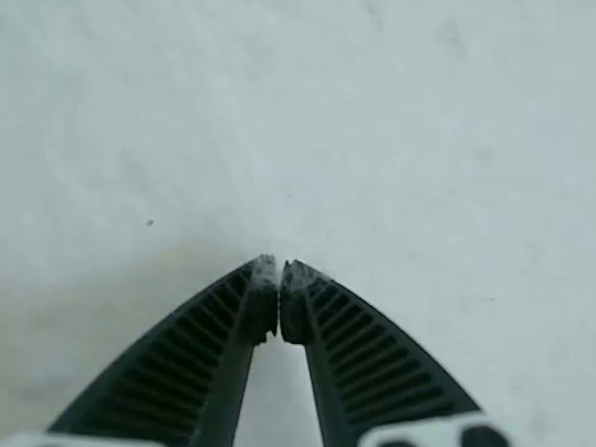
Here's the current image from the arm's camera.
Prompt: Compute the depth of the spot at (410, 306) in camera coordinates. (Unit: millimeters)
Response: around 167 mm

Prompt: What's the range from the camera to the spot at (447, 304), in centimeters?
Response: around 16.8 cm

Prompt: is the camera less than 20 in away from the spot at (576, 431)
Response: yes

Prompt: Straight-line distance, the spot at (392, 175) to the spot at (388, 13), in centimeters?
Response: around 5.2 cm

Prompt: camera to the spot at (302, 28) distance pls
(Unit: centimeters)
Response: around 16.5 cm

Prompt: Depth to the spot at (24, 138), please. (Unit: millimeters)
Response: around 154 mm

